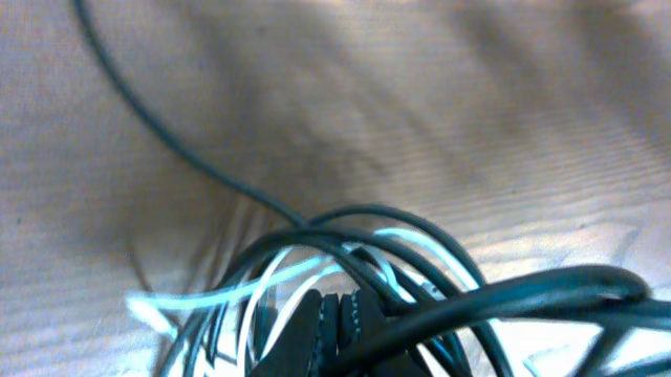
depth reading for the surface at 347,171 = 18.9 cm
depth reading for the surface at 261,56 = 17.9 cm
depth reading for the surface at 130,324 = 14.7 cm
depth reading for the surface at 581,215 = 24.9 cm
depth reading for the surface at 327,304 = 8.4 cm
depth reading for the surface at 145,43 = 16.0 cm
